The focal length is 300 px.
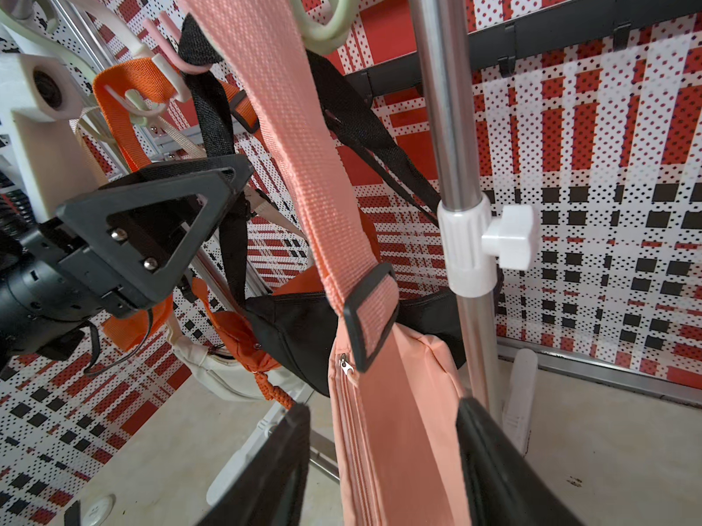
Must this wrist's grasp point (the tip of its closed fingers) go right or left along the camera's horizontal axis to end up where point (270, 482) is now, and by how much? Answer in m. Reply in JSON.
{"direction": "left", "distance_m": 0.030}

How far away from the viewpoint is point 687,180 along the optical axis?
26.8 cm

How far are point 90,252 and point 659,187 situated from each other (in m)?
0.499

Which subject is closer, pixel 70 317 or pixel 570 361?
pixel 70 317

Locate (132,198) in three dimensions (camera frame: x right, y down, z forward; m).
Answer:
(-0.121, -0.034, 0.179)

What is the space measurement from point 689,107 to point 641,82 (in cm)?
4.7

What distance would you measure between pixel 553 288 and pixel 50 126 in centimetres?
57.5

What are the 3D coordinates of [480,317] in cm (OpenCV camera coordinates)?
(8.0, 3.1, 17.3)

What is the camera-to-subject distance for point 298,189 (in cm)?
10.2

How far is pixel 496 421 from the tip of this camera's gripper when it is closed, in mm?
206

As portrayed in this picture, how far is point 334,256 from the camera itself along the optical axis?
11.0 cm

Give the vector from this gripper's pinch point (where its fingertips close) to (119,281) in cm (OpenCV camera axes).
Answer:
(-14.8, -3.9, 9.8)

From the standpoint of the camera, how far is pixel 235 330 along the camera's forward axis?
0.417 metres

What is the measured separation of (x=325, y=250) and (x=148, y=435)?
0.804 m

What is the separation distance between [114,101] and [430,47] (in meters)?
0.288

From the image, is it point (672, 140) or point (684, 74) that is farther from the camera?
point (672, 140)

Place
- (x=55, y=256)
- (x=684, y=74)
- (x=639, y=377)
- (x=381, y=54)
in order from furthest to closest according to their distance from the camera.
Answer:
1. (x=639, y=377)
2. (x=381, y=54)
3. (x=684, y=74)
4. (x=55, y=256)

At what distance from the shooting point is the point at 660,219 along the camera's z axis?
30.3 cm

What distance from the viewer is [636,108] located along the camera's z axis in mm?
258

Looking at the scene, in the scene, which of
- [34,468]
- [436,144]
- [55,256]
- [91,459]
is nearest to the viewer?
[436,144]

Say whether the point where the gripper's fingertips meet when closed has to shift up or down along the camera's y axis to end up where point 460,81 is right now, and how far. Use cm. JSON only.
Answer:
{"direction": "up", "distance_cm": 11.4}

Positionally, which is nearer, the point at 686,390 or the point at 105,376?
the point at 686,390

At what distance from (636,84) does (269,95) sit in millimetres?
350

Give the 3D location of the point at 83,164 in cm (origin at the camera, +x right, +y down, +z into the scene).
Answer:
(-18.0, -6.3, 22.0)

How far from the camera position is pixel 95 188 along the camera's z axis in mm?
229

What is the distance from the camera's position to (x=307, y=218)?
104 mm

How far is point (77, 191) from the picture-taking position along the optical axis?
21.4 centimetres
